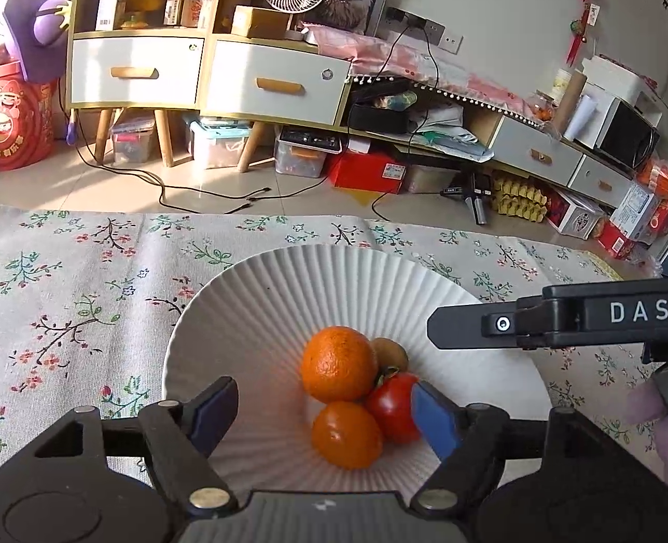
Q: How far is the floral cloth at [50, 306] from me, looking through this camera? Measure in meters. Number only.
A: 0.170
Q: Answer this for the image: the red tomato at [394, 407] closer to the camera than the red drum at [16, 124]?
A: Yes
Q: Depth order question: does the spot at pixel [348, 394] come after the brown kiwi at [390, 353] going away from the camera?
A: No
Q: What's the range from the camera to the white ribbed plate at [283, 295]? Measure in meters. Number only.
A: 0.191
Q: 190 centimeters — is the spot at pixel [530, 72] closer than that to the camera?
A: Yes
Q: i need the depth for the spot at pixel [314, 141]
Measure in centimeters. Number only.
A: 91.5
